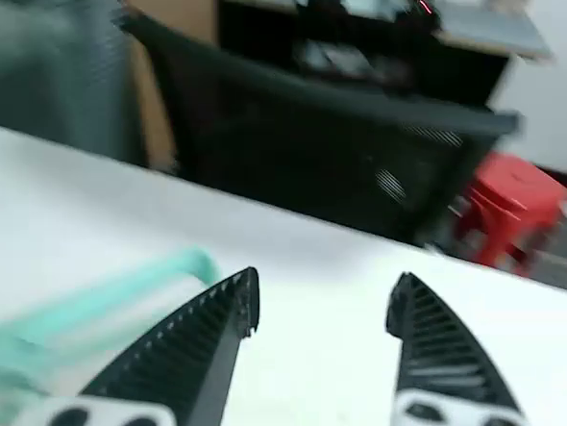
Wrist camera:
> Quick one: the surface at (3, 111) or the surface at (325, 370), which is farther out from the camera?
The surface at (3, 111)
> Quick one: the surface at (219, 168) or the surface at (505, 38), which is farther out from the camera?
The surface at (505, 38)
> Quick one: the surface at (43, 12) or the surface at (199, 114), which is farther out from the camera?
The surface at (43, 12)
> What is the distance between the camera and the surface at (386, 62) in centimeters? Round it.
Approx. 116 centimeters
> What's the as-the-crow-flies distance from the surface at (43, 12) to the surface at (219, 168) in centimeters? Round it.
Approx. 55 centimeters
